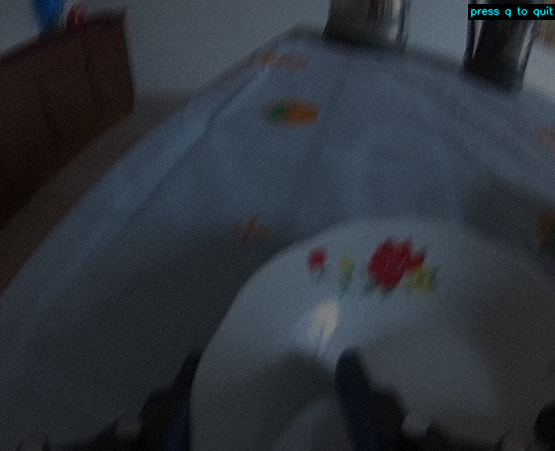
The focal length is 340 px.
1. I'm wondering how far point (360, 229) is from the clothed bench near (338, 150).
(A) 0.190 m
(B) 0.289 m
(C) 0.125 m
C
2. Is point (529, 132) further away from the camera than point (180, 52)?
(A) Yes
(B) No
B
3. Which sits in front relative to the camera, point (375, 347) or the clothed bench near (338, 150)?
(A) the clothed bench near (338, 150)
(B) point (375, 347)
B
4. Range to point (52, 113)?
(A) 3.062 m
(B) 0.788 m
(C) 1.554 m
C
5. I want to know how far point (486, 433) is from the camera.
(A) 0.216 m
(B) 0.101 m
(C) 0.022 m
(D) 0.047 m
B
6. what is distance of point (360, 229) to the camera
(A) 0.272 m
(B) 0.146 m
B
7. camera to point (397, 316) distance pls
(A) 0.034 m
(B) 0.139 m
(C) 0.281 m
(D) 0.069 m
B
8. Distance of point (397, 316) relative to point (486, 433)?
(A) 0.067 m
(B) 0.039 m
A
